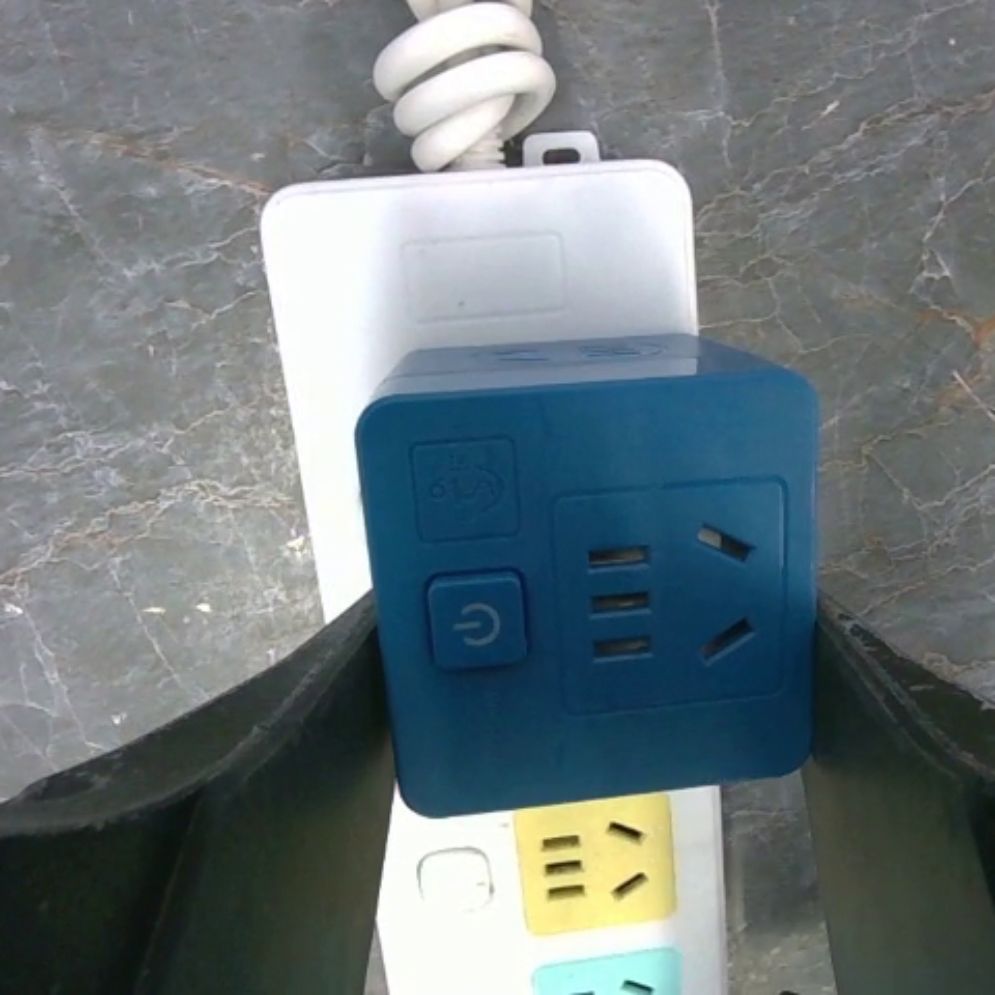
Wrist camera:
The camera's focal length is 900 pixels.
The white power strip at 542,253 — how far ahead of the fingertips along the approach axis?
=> Around 57 mm
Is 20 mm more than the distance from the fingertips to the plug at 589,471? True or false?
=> False
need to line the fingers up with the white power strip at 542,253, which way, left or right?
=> Left
